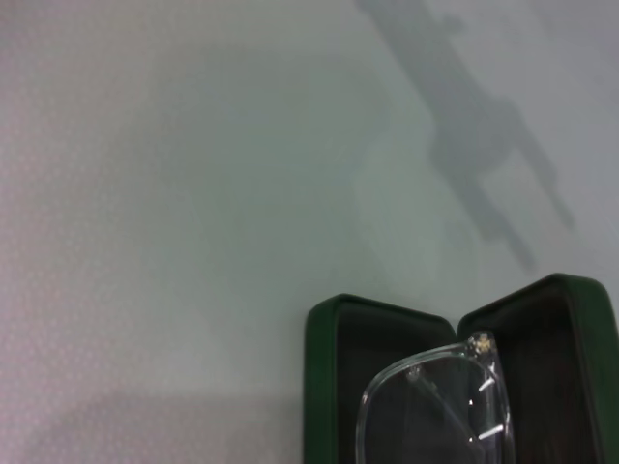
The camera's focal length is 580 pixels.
Work out whether pixel (494, 77) or pixel (400, 42) is the more distant one. Answer: pixel (494, 77)
the camera and pixel (395, 63) less than 10 centimeters apart? Answer: nope
Does pixel (571, 145) or pixel (80, 17) sit farther from the camera? Answer: pixel (571, 145)
Camera-to-pixel (368, 75) range? Answer: approximately 27.2 centimeters
Tell me the distance between pixel (80, 17) and pixel (571, 145). Answer: approximately 30.1 centimeters
